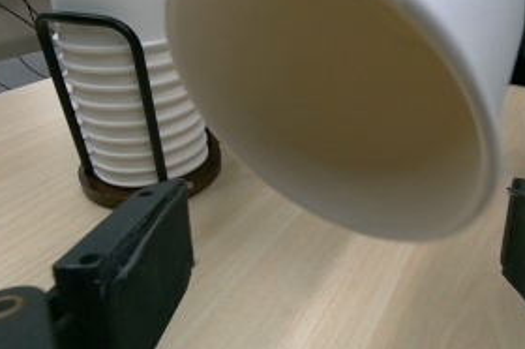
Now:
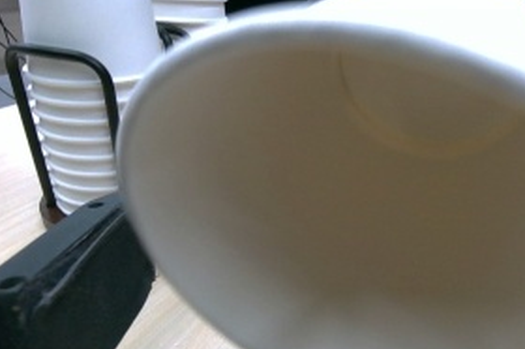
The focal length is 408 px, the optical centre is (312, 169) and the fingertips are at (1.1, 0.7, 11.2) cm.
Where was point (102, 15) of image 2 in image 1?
out of view
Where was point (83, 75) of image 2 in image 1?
[111, 41]
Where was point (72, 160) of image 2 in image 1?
[106, 127]
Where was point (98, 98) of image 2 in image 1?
[128, 63]
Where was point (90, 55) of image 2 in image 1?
[117, 19]
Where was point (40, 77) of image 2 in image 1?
[70, 45]
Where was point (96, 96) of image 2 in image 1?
[126, 61]
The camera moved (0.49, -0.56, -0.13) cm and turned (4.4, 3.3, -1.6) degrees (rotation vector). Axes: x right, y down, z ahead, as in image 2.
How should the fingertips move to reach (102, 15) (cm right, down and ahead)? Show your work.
Match in image 1: out of view, so can't triangulate
Estimated depth: about 22.3 cm
Right of the camera: about -11.7 cm
Down from the camera: about -8.5 cm
From the fingertips = (right, down, depth) - fingertips = (-11.7, -8.5, 22.3) - (1.1, 0.7, 11.2) = (-12.8, -9.2, 11.1) cm
Would closing now pinch that exact spot? no
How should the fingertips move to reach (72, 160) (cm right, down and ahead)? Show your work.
Match in image 1: (106, 127)
Lens distortion: small
Corrected for the turn = (106, 127) rotated by (-4.4, -3.3, 1.6) degrees = (78, 151)
Disparity in y = 151 - 160 = -9 px, too small to triangulate
Estimated depth: about 24.9 cm
Right of the camera: about -14.9 cm
Down from the camera: about -0.5 cm
From the fingertips = (right, down, depth) - fingertips = (-14.9, -0.5, 24.9) - (1.1, 0.7, 11.2) = (-16.0, -1.2, 13.7) cm
Would closing now pinch that exact spot? no
